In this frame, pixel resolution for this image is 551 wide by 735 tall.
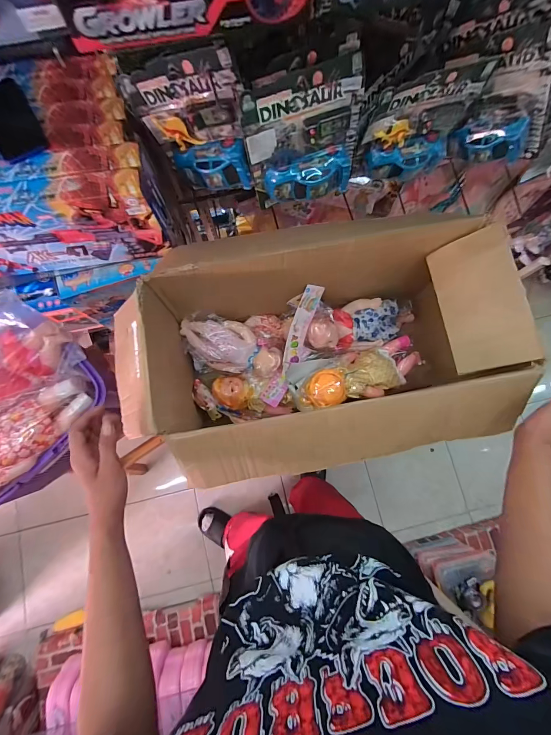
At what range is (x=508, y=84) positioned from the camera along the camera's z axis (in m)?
0.553

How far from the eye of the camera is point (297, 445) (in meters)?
0.547

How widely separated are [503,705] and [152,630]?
1440 mm

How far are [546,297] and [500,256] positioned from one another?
1453mm

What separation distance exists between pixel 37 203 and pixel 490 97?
0.821 metres

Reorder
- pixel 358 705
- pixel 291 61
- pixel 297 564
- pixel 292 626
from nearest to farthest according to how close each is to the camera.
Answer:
pixel 358 705 → pixel 292 626 → pixel 297 564 → pixel 291 61

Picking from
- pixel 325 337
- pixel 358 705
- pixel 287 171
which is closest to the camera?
pixel 358 705

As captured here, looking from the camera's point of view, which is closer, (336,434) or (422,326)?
(336,434)

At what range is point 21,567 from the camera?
1.344m

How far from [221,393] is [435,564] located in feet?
3.392

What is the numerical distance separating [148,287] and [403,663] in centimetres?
58.2

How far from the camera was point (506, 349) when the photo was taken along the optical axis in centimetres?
54.4

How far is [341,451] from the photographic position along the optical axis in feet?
1.832

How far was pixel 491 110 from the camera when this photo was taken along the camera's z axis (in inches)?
23.35

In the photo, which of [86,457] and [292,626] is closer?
[292,626]

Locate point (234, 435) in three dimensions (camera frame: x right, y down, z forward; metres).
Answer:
(-0.066, 0.111, 0.519)

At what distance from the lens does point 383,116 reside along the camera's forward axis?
1.764ft

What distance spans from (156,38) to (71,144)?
0.987ft

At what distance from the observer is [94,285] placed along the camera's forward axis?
72.6 centimetres

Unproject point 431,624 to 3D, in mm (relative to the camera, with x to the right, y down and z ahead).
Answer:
(138, 228, 280)

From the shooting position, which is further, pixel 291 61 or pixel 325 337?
pixel 325 337

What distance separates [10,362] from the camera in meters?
0.618

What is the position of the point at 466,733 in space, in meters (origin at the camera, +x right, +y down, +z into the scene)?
(0.121, 0.233, 0.200)
